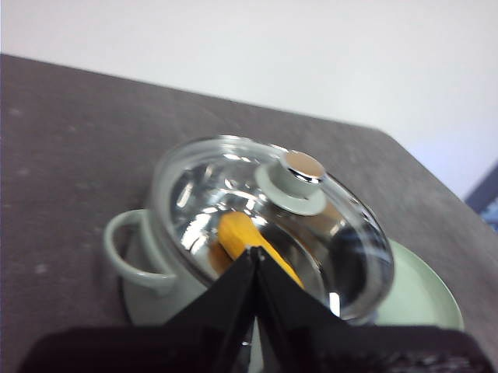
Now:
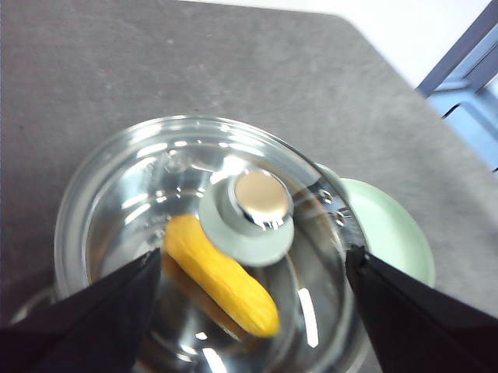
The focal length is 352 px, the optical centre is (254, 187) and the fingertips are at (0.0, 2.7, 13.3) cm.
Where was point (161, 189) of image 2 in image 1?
[221, 202]
